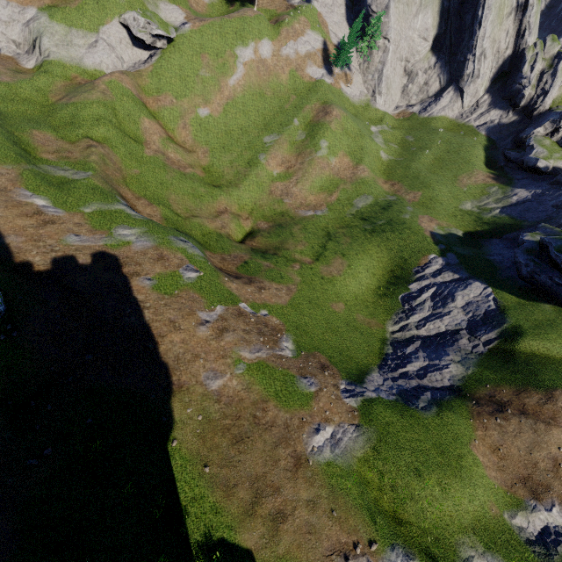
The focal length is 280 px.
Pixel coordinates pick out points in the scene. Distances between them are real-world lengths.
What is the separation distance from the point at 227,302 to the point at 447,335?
23.2 m

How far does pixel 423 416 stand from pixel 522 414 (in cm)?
826

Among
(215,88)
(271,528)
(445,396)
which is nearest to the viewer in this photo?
(271,528)

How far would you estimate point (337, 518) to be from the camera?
48.9 ft

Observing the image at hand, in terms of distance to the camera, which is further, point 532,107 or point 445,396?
point 532,107

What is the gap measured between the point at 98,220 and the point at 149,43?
1401 inches

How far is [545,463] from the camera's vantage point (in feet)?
65.1

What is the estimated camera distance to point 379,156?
53.2 meters

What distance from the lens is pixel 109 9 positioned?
135ft

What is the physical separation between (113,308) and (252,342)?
10142mm

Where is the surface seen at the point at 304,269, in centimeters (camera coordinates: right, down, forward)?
(287, -146, 3466)

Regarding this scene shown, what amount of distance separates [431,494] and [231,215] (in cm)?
3596

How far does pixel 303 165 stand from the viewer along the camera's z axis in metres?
46.7

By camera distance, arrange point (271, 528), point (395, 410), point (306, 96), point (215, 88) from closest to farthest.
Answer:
point (271, 528) → point (395, 410) → point (215, 88) → point (306, 96)

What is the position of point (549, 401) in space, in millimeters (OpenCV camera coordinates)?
(21331, 9601, 22344)

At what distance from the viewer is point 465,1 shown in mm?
55281

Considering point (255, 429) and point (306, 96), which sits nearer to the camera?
point (255, 429)

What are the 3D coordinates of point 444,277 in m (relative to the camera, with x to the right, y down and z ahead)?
(20.00, -0.48, 34.31)

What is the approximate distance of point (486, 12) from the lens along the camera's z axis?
52.7 m

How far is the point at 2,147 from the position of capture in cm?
2609

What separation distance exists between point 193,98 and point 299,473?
170ft

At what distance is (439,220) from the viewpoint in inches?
1716

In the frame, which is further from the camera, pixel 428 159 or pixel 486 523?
pixel 428 159
